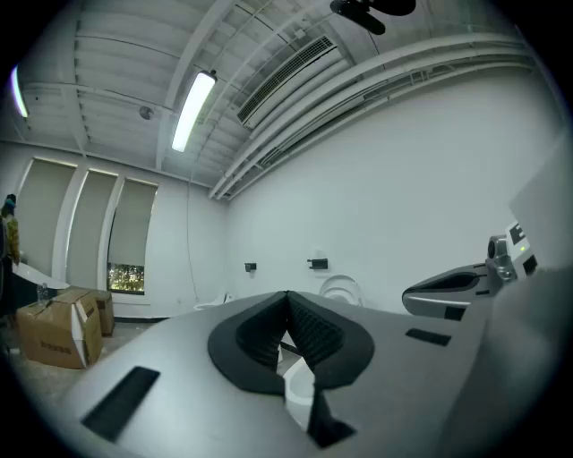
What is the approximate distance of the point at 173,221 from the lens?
2.090m

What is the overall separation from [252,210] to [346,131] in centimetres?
176.4

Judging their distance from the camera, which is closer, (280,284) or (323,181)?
(323,181)

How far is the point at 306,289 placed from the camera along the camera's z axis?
129.8 centimetres

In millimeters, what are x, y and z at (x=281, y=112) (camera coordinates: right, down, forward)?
(-51, -1276, 1226)

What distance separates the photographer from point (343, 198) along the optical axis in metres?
1.188

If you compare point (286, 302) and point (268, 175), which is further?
point (268, 175)

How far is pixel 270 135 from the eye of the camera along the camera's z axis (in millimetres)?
1435

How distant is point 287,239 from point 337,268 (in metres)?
0.671

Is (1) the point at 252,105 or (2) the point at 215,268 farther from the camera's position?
(2) the point at 215,268

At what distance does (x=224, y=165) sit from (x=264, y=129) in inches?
51.01

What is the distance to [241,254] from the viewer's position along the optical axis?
7.487 feet

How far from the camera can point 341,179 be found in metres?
1.227

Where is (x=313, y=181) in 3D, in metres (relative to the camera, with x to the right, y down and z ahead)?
(0.310, -0.522, 1.460)

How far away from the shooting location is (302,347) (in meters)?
0.080

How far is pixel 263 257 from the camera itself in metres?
1.846

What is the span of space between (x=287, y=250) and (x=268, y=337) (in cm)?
149.2

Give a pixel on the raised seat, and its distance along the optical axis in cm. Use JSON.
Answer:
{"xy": [340, 287], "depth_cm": 90.5}
